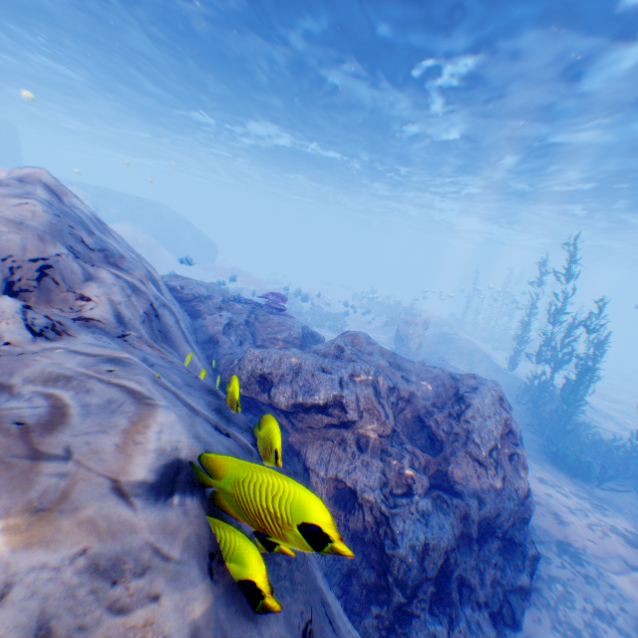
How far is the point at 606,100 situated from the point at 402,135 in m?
9.21

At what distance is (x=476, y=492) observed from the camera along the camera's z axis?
5.13 m

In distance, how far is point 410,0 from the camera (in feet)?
29.6

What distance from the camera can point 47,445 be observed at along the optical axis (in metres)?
1.38

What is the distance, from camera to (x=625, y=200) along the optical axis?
2056 cm

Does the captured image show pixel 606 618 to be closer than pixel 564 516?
Yes

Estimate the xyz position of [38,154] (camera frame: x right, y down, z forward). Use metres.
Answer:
(-66.86, -39.31, 76.00)

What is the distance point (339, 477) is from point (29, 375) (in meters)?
4.32

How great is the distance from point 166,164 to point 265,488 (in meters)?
57.5

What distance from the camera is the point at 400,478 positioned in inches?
196

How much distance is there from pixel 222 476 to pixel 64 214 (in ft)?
15.3

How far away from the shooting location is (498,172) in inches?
815

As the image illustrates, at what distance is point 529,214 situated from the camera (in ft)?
96.6

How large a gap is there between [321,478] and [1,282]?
4.82 meters

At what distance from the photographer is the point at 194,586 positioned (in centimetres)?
131

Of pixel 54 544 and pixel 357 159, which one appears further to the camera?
pixel 357 159

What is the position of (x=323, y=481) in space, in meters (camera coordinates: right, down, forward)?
(0.07, 2.65, 5.20)

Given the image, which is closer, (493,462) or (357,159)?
(493,462)

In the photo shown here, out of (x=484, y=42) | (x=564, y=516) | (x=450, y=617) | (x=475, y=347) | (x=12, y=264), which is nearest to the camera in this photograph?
(x=12, y=264)

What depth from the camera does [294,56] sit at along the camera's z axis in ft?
42.5

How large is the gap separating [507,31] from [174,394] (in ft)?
43.0

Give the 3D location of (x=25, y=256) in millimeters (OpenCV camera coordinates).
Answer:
(-3081, -654, 3348)

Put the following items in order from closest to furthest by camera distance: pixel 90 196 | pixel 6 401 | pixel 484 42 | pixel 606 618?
1. pixel 6 401
2. pixel 606 618
3. pixel 484 42
4. pixel 90 196
